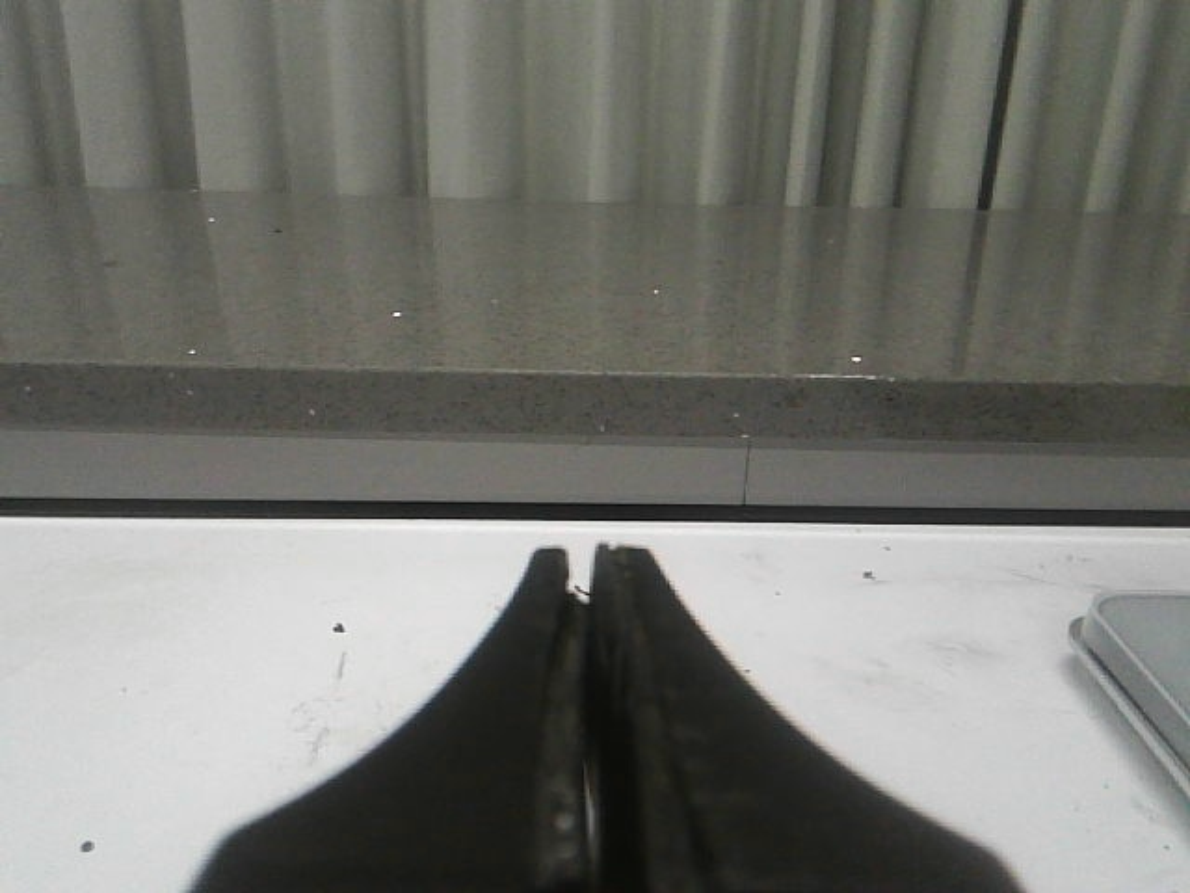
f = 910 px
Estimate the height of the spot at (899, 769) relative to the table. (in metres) It's 0.000 m up.
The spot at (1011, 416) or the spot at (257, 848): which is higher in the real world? It's the spot at (257, 848).
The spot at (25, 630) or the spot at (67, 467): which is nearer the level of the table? The spot at (25, 630) is lower.
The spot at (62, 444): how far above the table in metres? Its height is 0.044 m.
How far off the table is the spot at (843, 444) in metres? It's 0.051 m up.
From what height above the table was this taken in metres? It's 0.263 m up.
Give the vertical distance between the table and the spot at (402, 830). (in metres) Its height is 0.216 m.
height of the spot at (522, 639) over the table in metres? Its height is 0.208 m.
